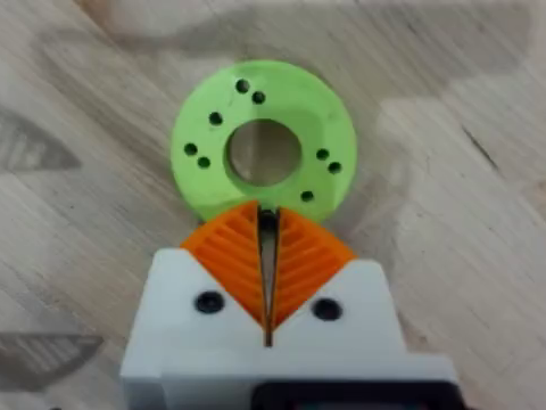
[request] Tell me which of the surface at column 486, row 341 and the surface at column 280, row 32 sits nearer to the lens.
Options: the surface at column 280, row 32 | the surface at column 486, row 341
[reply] the surface at column 280, row 32
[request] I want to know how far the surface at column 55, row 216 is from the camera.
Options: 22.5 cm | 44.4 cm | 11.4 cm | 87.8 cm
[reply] 22.5 cm
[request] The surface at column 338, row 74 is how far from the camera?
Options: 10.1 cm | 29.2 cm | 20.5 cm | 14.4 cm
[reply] 20.5 cm
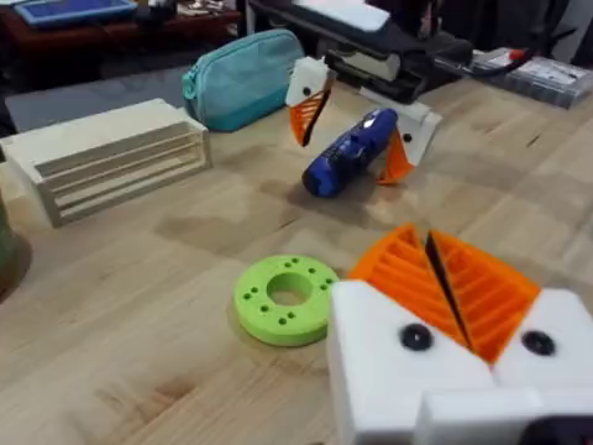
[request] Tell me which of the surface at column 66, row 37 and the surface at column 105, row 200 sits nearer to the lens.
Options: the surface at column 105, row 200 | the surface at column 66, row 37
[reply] the surface at column 105, row 200
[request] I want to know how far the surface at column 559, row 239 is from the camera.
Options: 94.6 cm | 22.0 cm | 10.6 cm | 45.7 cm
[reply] 45.7 cm
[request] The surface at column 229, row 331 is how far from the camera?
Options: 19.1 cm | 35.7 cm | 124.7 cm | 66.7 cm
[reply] 35.7 cm
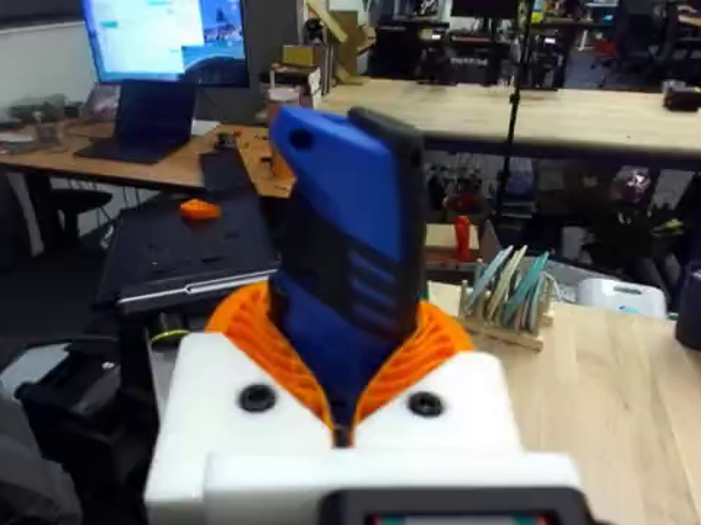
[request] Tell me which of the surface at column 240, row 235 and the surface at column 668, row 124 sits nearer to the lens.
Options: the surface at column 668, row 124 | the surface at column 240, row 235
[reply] the surface at column 240, row 235
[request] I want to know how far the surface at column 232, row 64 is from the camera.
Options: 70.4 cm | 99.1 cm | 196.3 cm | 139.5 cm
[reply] 196.3 cm
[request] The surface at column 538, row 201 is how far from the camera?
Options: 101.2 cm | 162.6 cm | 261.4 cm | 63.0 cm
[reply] 261.4 cm
